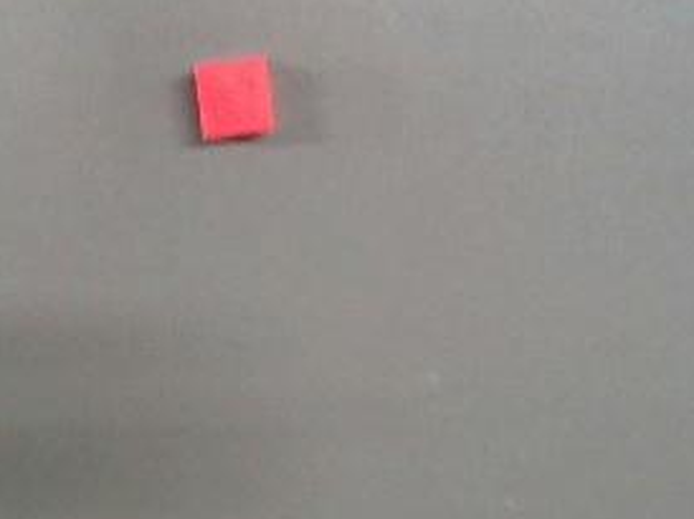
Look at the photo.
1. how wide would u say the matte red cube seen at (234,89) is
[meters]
~0.037 m
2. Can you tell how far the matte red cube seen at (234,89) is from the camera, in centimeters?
~49.1 cm
